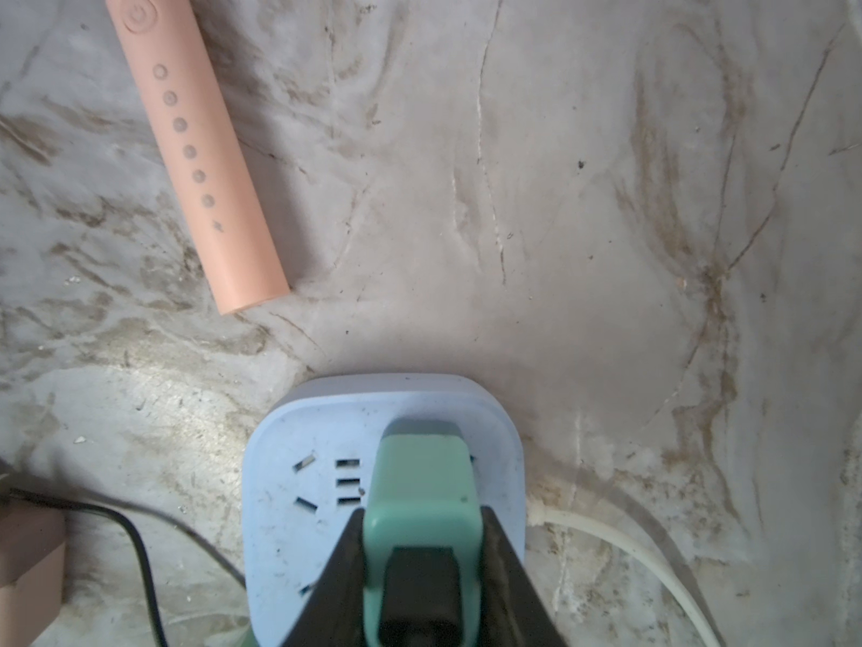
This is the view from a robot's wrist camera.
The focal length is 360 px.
Which way should the gripper drift, right or left, to bump into the blue power strip located at (300,504)?
left
If someone wrongly assumed the blue power strip located at (300,504) and the green charger plug located at (424,493) were equally far from the camera, would they overestimate or underestimate how big the blue power strip located at (300,504) is compared with the green charger plug located at (424,493)?
underestimate
To tow the blue power strip located at (300,504) toward the nearer side edge of the picture, do you pull it right?
no
